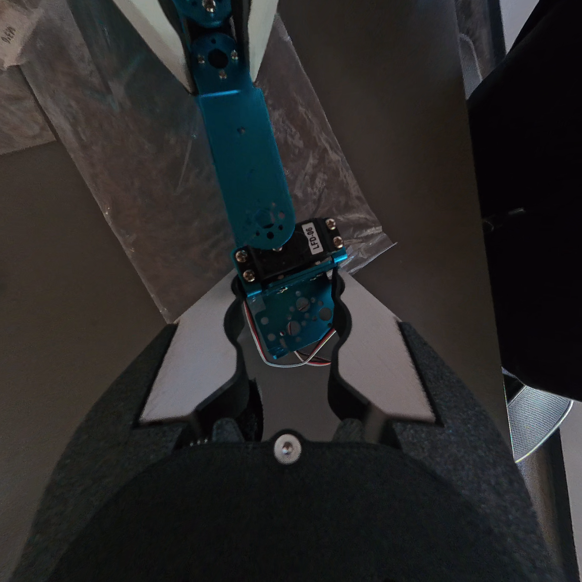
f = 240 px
the long blue link @ column 245, row 157 distance to camera - 10 cm
real distance point column 149, row 166 to the long blue link @ column 245, row 157 - 10 cm
distance from camera to point column 149, row 166 - 16 cm
closer to viewer point column 529, row 162 vs point column 203, row 95 - point column 203, row 95
point column 570, row 108 depth (from camera) - 20 cm
point column 258, row 148 z-depth - 10 cm
point column 6, row 275 depth estimate - 14 cm
